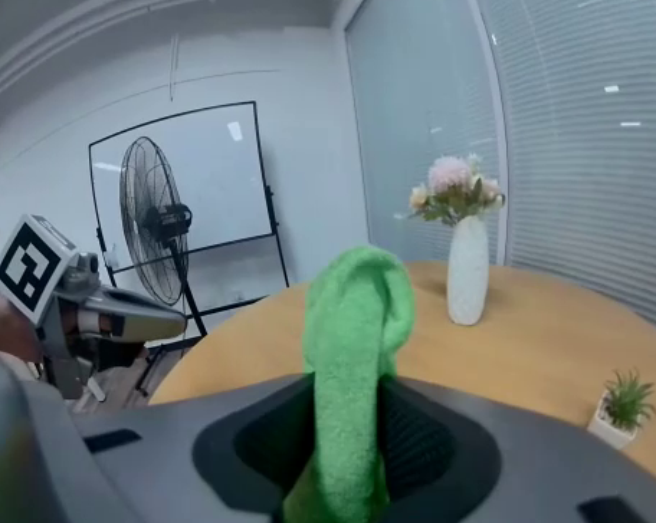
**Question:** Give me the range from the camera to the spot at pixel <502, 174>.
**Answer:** 552 mm

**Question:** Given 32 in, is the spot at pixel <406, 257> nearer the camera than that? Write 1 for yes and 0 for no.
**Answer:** 0

